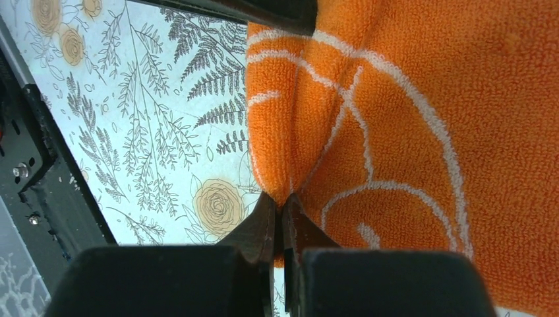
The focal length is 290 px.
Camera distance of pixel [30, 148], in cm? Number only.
25

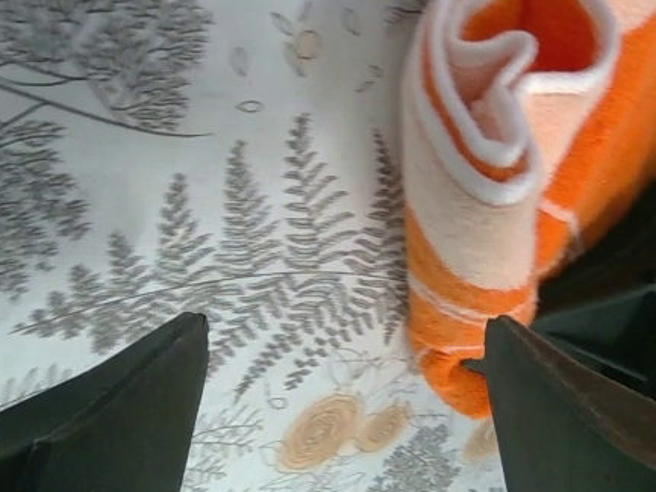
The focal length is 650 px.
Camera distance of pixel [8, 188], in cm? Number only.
14

